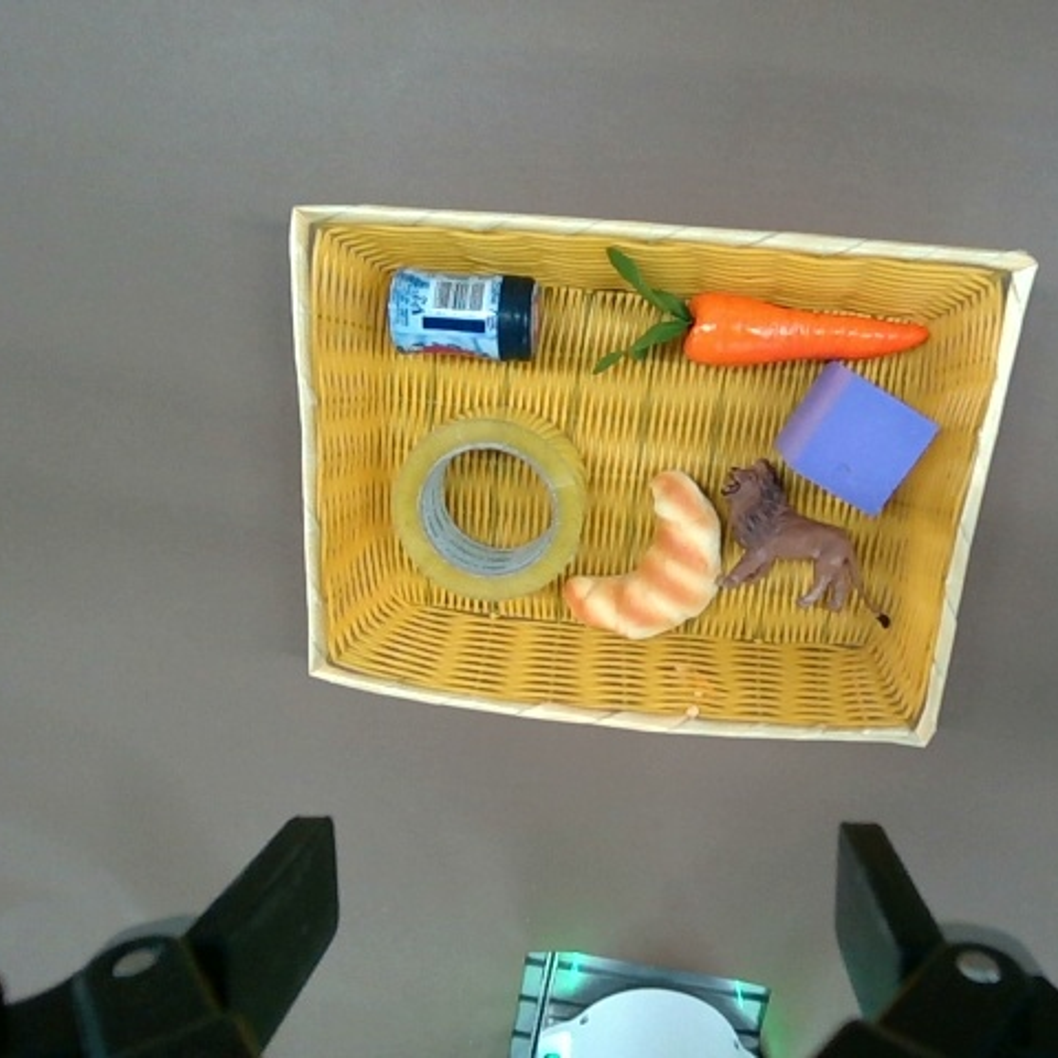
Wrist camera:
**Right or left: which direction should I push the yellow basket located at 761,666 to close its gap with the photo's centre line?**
left

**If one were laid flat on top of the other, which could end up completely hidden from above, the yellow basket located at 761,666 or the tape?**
the tape

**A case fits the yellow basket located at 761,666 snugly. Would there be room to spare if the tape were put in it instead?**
yes

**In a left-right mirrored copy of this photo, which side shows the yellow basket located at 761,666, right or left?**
left

